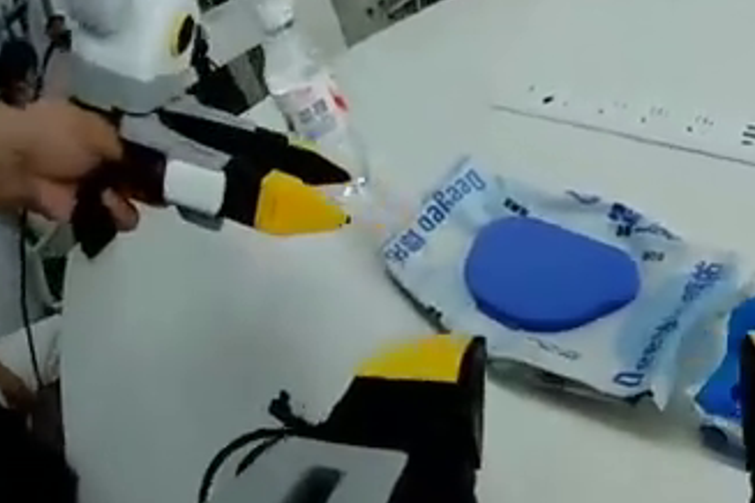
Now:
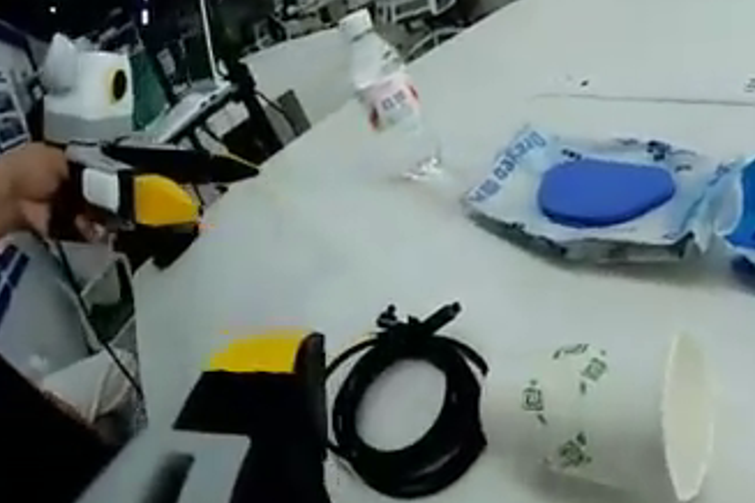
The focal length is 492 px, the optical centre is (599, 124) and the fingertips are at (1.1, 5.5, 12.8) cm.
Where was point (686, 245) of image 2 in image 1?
[642, 401]
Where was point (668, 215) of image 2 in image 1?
[624, 334]
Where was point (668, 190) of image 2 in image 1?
[629, 289]
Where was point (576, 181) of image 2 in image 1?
[515, 253]
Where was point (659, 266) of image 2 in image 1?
[604, 405]
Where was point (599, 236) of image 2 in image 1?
[533, 357]
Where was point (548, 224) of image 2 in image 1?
[473, 314]
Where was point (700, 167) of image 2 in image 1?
[675, 259]
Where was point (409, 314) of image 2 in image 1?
[302, 409]
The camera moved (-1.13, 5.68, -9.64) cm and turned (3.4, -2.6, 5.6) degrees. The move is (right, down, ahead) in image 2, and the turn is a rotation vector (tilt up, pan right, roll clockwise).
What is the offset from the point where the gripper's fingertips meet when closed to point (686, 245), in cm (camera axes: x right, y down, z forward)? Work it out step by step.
Match in image 1: (642, 401)
Lens distortion: too large to triangulate
Depth by eye ≈ 27.5 cm
Right of the camera ≈ 5.0 cm
Down from the camera ≈ 7.0 cm
From the fingertips = (right, down, depth) - fingertips = (5.0, 7.0, 27.5) - (1.1, 5.5, 12.8) = (3.9, 1.5, 14.7) cm
Between the fingers? no
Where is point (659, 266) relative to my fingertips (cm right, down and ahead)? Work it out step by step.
Match in image 1: (604, 405)
Lens distortion: too large to triangulate
Depth by eye ≈ 30.6 cm
Right of the camera ≈ 3.8 cm
Down from the camera ≈ 9.2 cm
From the fingertips = (right, down, depth) - fingertips = (3.8, 9.2, 30.6) - (1.1, 5.5, 12.8) = (2.7, 3.7, 17.8) cm
Between the fingers? no
